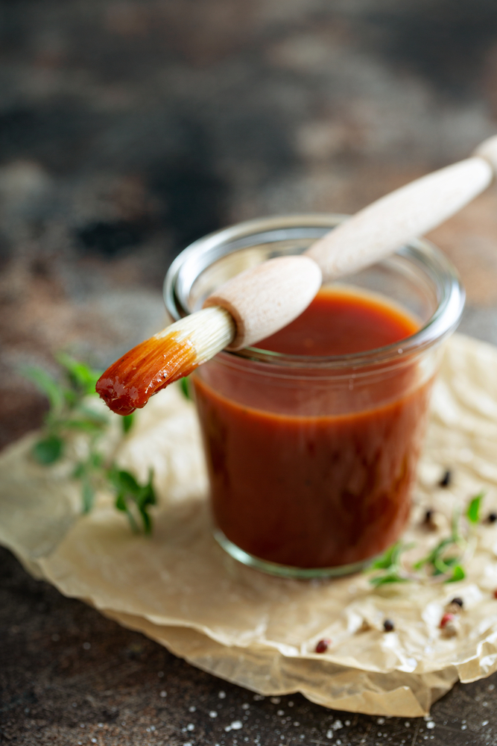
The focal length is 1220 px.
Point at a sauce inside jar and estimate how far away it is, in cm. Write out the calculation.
Pixel: (317, 439)
Endpoints: (274, 562), (366, 295)
Span in pixels = sqrt((366 - 274)^2 + (562 - 295)^2) = 282 px
True span ≈ 7.6 cm
Distance = focal length * true span / span in pixels = 1220 * 7.6 / 282 = 32.9 cm
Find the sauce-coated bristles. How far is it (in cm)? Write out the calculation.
Pixel: (165, 358)
Endpoints: (103, 400), (230, 316)
Span in pixels = sqrt((230 - 103)^2 + (400 - 316)^2) = 152 px
True span ≈ 3.4 cm
Distance = focal length * true span / span in pixels = 1220 * 3.4 / 152 = 27.3 cm
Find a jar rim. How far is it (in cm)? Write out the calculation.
Pixel: (322, 224)
Endpoints: (172, 262), (460, 312)
Span in pixels = sqrt((460 - 172)^2 + (312 - 262)^2) = 292 px
True span ≈ 8.0 cm
Distance = focal length * true span / span in pixels = 1220 * 8.0 / 292 = 33.4 cm
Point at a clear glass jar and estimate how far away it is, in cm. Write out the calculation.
Pixel: (316, 409)
Endpoints: (304, 576), (325, 215)
Span in pixels = sqrt((325 - 304)^2 + (576 - 215)^2) = 362 px
True span ≈ 9.7 cm
Distance = focal length * true span / span in pixels = 1220 * 9.7 / 362 = 32.7 cm
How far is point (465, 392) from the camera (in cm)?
40.2
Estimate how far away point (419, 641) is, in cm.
32.0
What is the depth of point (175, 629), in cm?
32.8
